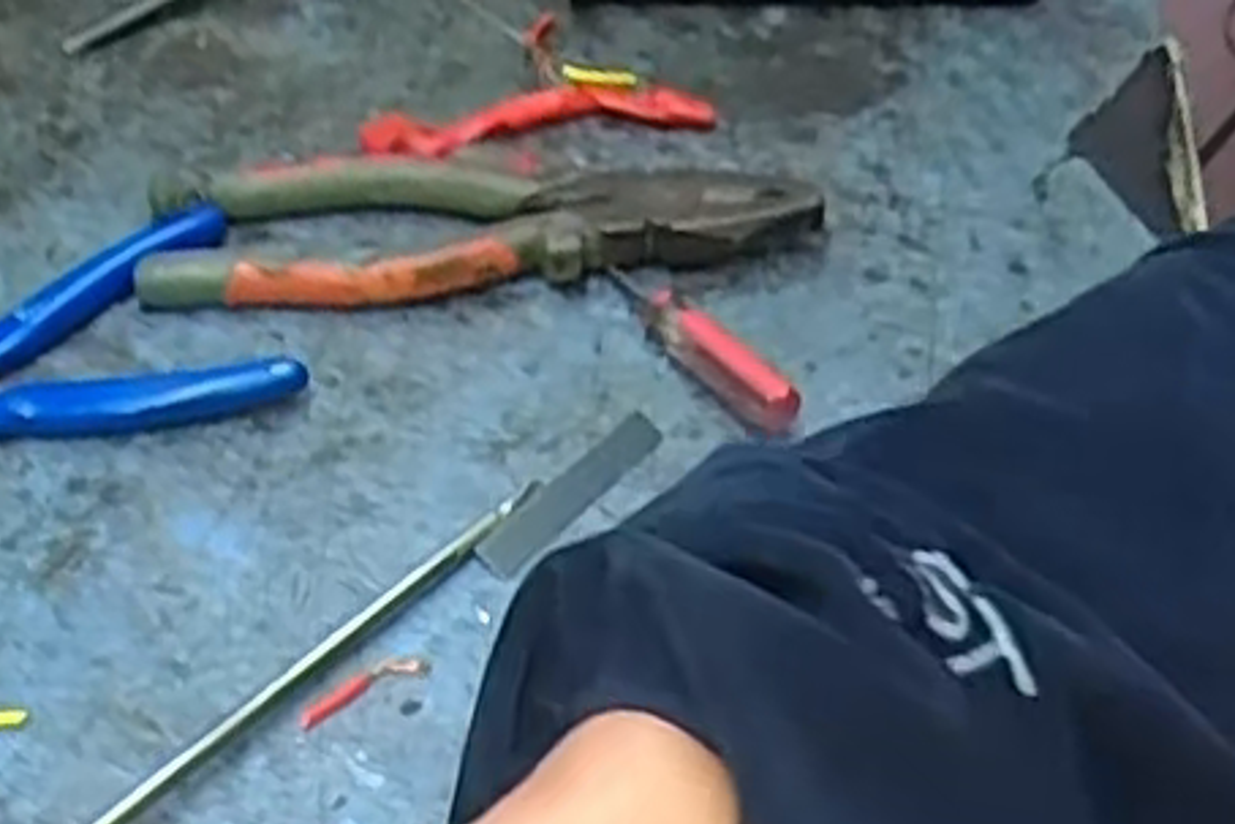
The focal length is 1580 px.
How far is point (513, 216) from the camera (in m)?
0.45
